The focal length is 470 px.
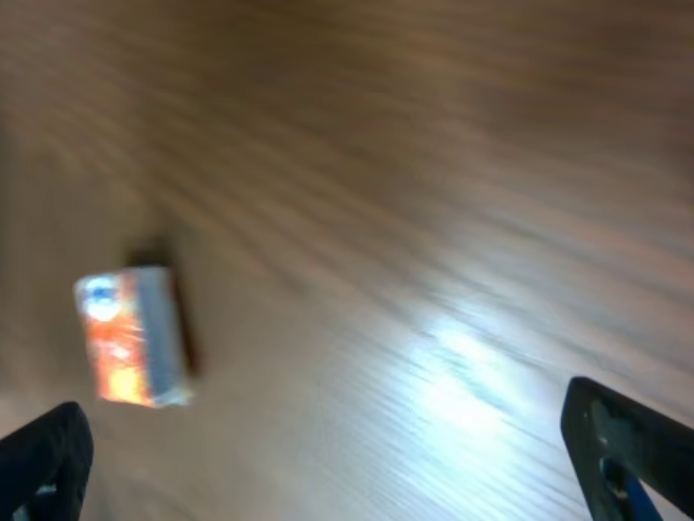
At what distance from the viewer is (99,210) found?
0.945ft

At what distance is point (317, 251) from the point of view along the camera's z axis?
202 millimetres

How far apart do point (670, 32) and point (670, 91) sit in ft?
0.049

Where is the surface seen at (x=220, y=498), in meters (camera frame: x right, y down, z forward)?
(-0.077, 0.144, 0.277)

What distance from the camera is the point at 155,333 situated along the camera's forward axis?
0.243 meters

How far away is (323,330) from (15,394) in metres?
0.393

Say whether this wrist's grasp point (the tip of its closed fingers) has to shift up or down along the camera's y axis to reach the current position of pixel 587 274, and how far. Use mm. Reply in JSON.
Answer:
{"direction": "up", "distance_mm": 30}

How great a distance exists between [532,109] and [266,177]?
11.2 centimetres

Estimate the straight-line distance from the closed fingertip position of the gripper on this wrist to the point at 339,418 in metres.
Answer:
0.126

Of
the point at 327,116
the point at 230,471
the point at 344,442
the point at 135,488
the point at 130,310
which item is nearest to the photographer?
the point at 327,116

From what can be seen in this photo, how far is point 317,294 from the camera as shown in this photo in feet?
0.679

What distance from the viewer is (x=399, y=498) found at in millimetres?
204

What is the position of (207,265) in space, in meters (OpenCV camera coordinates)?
(-0.074, 0.003, 0.242)

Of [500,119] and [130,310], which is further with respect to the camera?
[130,310]

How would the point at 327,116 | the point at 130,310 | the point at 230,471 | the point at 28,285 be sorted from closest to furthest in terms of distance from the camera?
the point at 327,116, the point at 130,310, the point at 230,471, the point at 28,285

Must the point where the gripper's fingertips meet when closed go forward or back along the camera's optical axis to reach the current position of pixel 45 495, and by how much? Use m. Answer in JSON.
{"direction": "back", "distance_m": 0.017}

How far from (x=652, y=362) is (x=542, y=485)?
5.9cm

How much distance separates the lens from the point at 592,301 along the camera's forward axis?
0.150 metres

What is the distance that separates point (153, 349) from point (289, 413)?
8.0 centimetres

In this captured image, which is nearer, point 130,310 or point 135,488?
point 130,310

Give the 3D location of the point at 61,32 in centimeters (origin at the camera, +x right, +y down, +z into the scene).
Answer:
(-17.6, -14.0, 27.3)

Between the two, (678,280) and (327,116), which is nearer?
(678,280)

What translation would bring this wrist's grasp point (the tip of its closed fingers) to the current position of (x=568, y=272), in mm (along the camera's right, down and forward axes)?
(76, -31, 57)

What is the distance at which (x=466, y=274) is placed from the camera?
16.9cm

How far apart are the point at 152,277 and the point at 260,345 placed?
0.071 m

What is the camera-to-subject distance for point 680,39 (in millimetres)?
127

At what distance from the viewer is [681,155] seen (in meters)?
0.132
